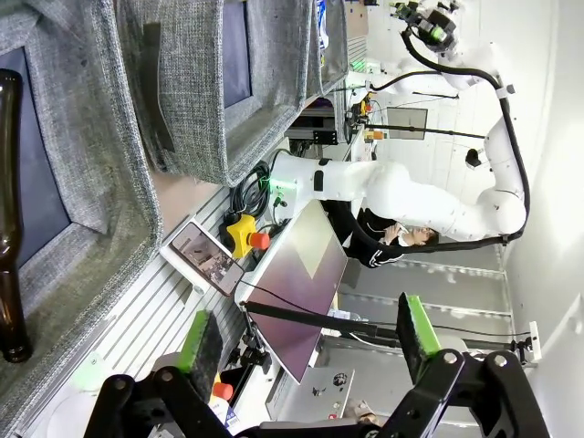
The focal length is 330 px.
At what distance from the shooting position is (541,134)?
2.638 m

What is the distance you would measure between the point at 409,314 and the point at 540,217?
3616mm

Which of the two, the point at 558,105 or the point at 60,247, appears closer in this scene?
the point at 60,247

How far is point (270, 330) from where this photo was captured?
845mm

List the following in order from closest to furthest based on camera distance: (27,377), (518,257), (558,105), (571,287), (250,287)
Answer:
(27,377)
(250,287)
(571,287)
(558,105)
(518,257)

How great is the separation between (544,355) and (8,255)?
11.140 feet

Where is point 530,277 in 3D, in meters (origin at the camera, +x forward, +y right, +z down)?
(2.801, 2.511, 0.560)

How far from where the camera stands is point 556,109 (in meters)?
2.292

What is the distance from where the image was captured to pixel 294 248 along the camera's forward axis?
1016 millimetres

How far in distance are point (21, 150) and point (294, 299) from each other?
850mm

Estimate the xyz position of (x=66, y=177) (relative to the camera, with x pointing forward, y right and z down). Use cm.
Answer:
(22.4, -18.5, -3.9)

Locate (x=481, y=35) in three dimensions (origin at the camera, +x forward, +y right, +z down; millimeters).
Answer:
(2381, 1789, -1789)

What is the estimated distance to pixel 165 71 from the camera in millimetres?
250

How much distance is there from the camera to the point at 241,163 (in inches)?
14.39

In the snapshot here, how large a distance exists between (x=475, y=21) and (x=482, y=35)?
0.146 metres

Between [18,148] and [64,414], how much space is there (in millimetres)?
390

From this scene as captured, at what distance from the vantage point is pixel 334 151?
2.030 m

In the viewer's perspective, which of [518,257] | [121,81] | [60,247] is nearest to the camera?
[121,81]

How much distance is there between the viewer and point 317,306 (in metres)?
1.079

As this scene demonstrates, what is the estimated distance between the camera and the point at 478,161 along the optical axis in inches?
83.90

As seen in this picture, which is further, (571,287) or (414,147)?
(414,147)

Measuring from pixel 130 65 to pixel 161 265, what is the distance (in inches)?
15.48

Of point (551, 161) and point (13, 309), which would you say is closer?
point (13, 309)
